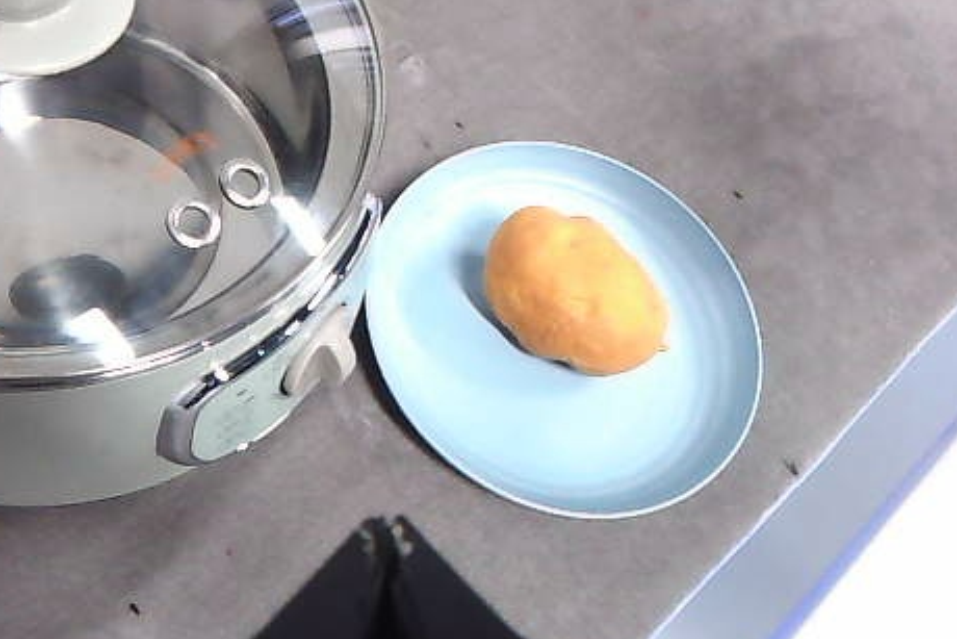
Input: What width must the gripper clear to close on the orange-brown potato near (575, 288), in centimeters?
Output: About 6.5 centimeters.
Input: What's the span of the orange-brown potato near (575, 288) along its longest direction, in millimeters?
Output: Probably 92 millimeters.
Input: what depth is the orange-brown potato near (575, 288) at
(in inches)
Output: Close to 16.7 inches.
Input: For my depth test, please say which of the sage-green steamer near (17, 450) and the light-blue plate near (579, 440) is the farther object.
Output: Farther: the light-blue plate
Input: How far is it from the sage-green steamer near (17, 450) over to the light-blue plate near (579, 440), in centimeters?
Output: Somewhere around 24.9 centimeters.
